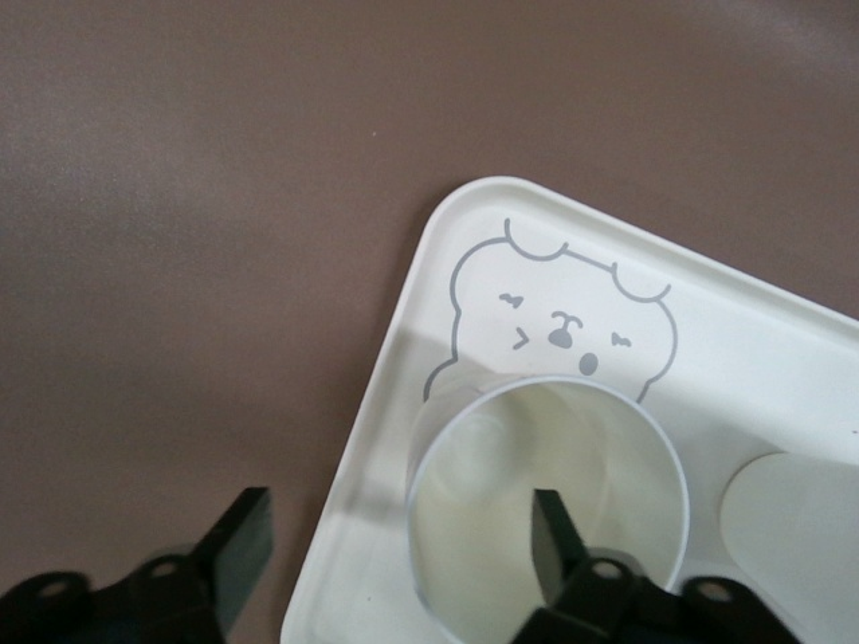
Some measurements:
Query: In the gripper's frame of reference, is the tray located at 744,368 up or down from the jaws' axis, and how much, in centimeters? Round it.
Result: up by 4
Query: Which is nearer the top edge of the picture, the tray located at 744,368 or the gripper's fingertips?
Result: The tray located at 744,368
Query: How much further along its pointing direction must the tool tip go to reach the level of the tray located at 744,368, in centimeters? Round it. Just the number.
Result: 7
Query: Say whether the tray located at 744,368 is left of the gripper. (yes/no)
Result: No
